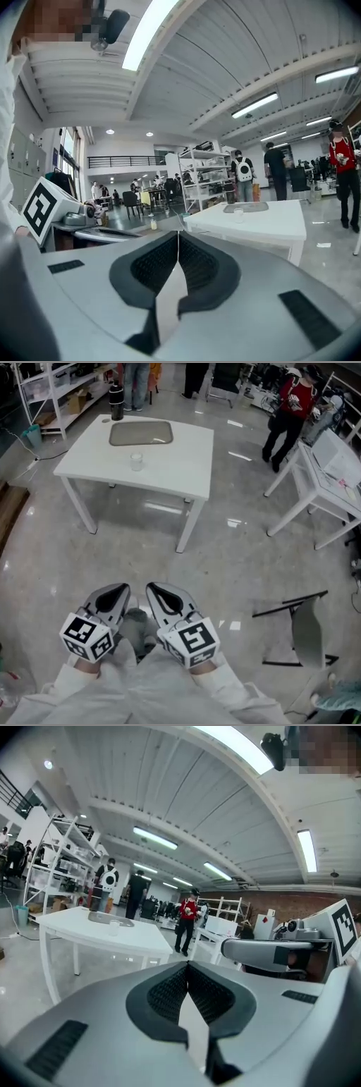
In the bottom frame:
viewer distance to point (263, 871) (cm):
287
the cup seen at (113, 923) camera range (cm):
56
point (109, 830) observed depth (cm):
301
